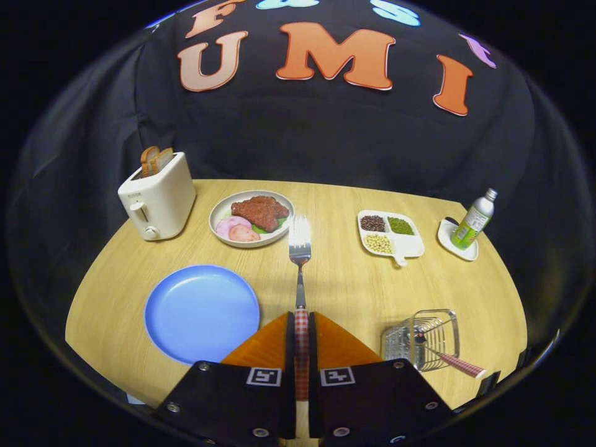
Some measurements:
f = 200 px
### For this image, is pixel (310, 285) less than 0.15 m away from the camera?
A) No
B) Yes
A

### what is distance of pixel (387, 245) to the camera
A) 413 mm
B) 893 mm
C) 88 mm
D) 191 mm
A

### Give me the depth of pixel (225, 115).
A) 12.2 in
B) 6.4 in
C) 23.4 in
C

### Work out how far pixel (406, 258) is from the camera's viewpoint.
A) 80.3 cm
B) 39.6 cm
B

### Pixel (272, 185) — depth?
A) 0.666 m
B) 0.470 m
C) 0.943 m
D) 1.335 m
A

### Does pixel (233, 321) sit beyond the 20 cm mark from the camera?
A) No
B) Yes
B

